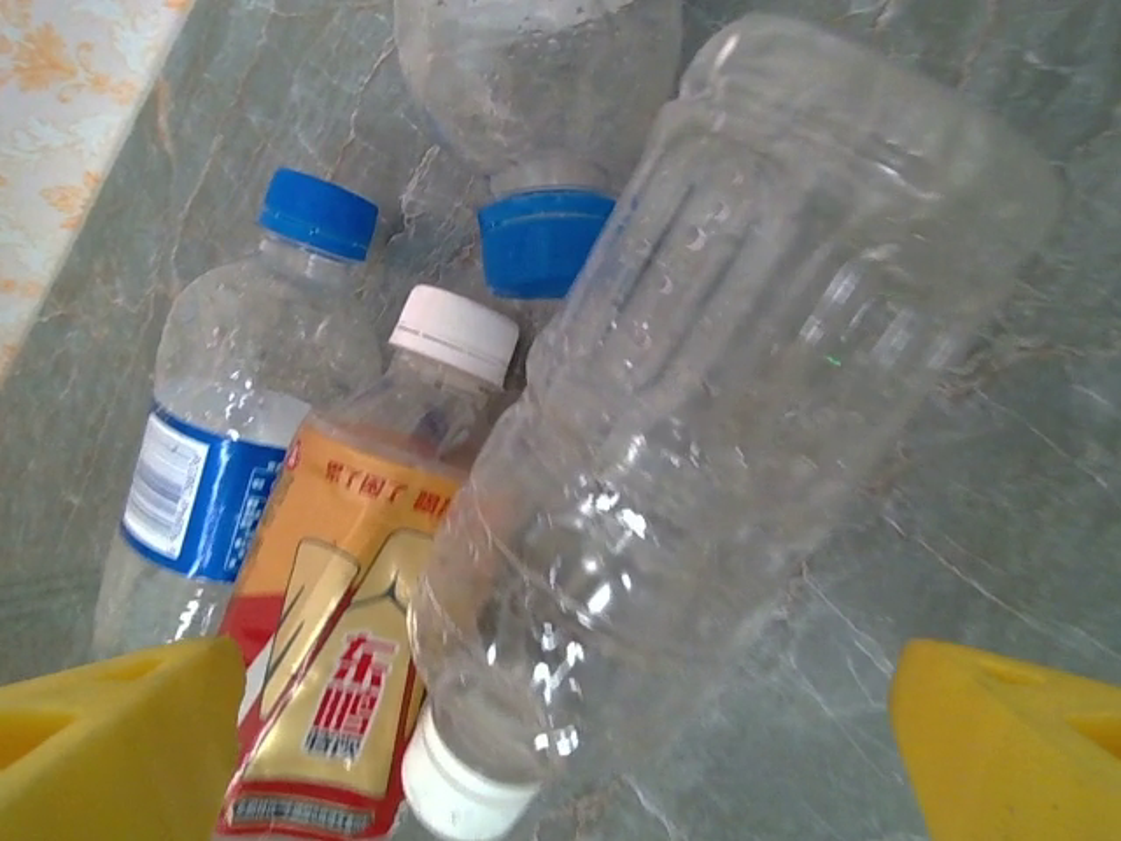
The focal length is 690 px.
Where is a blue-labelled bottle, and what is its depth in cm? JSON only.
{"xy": [270, 340], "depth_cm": 18.3}
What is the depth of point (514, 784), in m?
0.138
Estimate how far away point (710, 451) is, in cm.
10.1
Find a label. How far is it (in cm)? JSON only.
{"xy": [200, 489], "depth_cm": 18.0}
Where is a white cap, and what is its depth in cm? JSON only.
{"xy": [445, 328], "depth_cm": 16.3}
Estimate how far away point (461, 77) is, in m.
0.141
